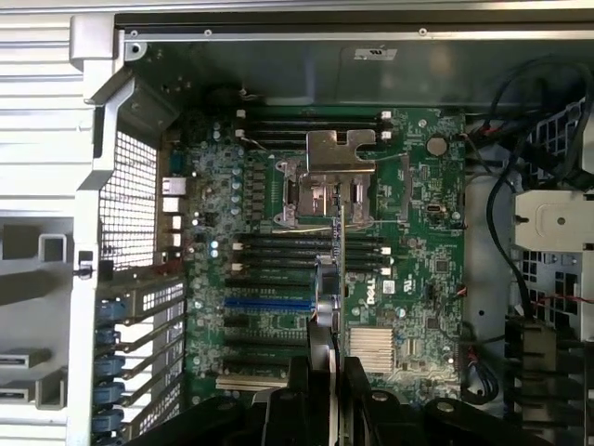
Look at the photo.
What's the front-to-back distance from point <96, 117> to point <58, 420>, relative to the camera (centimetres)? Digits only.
15.6
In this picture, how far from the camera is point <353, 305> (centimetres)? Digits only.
37.5
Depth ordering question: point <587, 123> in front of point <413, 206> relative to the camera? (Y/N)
Y
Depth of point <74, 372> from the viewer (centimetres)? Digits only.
23.5
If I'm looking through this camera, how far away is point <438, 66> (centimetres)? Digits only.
28.5
